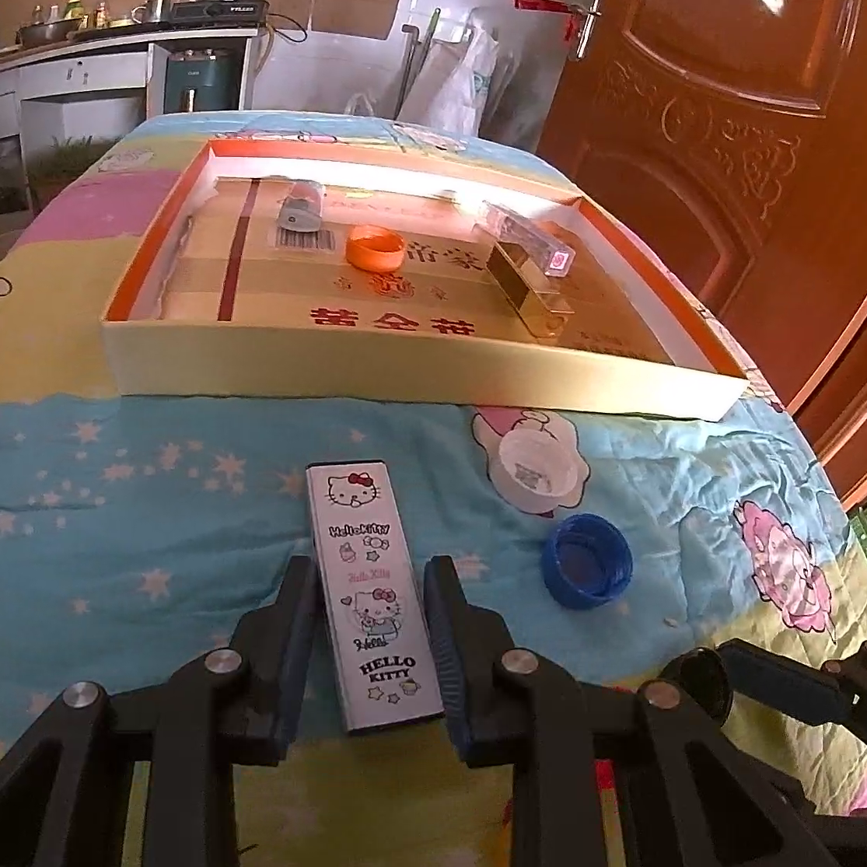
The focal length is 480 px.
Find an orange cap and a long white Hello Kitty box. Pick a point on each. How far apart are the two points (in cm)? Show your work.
Orange cap: pixel (375, 248), depth ≈ 23.1 cm
Long white Hello Kitty box: pixel (359, 519), depth ≈ 13.1 cm
Offset across the image ≈ 12.2 cm
Depth offset = 23.1 − 13.1 = 10.0 cm
Straight-line distance = √(offset across the image² + depth offset²) = √(12.2² + 10.0²) = 15.8 cm
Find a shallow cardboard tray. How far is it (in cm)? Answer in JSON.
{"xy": [379, 363], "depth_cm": 16.2}
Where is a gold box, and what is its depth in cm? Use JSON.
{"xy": [534, 285], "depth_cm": 22.2}
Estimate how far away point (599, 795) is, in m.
0.05
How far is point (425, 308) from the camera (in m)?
0.22
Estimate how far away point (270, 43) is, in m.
1.33
